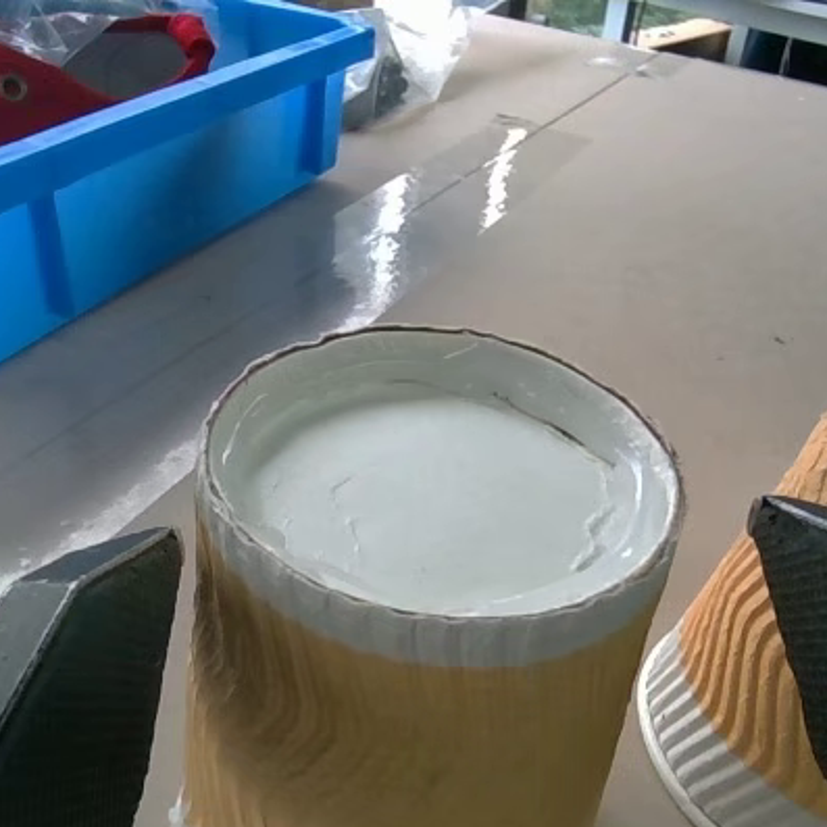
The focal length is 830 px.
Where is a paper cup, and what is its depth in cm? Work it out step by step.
Location: (442, 519)
Edge pixels: (193, 654), (630, 685)
Apparent span = sqrt((630 - 193)^2 + (685 - 654)^2) = 438 px
Real span: about 5.1 cm
Distance from the camera = focal length * real span / apparent span = 830 * 5.1 / 438 = 9.7 cm
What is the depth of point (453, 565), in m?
0.08
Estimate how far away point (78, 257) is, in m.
0.24
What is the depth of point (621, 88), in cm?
54.5
